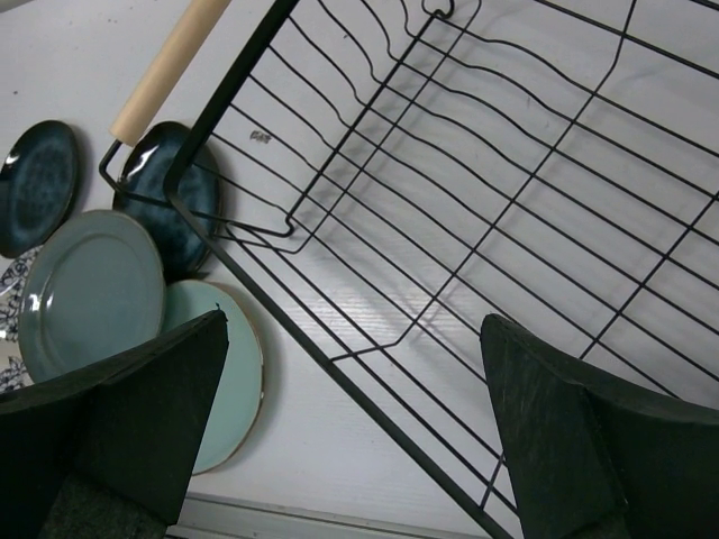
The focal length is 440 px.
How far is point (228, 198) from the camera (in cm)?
49.9
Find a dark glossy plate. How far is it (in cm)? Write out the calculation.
Pixel: (41, 167)
Opposite edges: (40, 122), (40, 243)
Size in the image = 243 - 122 = 121 px
True size ≈ 17.5 cm
Distance = focal length · true size / size in the image = 440 · 17.5 / 121 = 63.6 cm
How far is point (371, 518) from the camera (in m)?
0.39
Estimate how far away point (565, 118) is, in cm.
37.1
